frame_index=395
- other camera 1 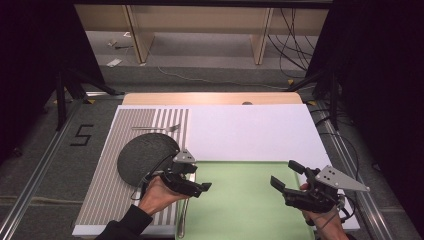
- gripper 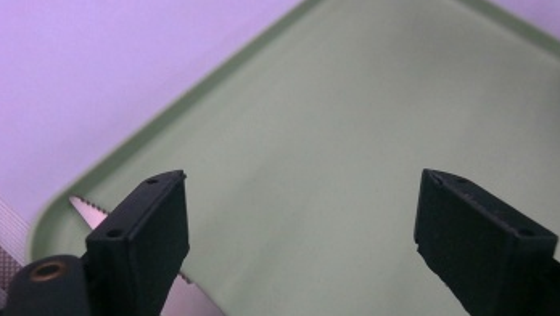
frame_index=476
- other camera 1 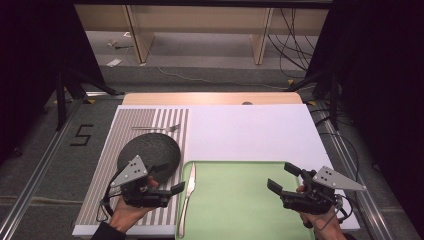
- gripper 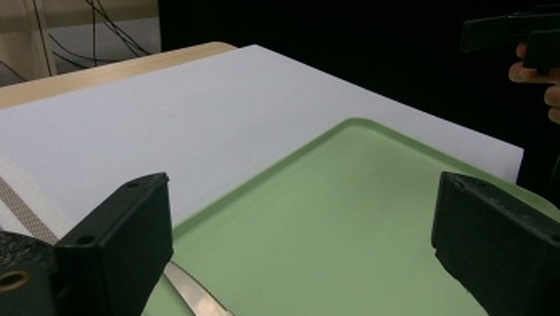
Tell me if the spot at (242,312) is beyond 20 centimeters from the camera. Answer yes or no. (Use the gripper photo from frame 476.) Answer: Yes
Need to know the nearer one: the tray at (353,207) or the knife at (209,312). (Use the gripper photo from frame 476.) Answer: Going with the knife.
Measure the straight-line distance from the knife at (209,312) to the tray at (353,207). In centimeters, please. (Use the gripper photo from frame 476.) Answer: About 18 centimeters, straight-line.
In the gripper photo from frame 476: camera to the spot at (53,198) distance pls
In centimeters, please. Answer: That's 30 centimeters.
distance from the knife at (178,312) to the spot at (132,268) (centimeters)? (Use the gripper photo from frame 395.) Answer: I get 11 centimeters.
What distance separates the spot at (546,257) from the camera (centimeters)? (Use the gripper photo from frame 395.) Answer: Approximately 7 centimeters.
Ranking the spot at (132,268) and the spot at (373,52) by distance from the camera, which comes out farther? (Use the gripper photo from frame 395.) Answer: That would be the spot at (373,52).
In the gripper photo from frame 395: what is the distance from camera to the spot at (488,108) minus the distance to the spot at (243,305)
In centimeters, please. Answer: 10 centimeters behind.
